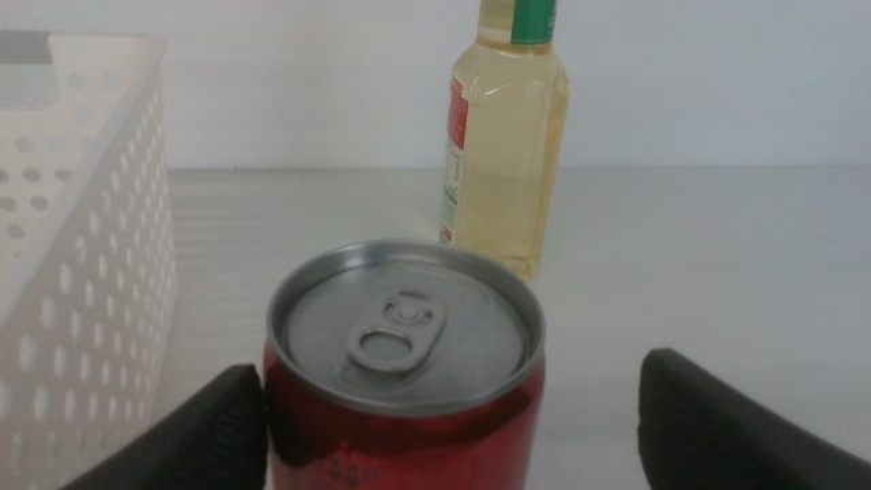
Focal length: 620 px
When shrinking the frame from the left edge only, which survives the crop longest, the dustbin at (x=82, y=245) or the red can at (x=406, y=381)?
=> the red can
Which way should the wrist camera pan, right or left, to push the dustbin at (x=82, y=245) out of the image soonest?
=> right
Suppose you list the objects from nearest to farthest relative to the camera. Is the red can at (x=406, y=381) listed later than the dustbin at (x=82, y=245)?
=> no
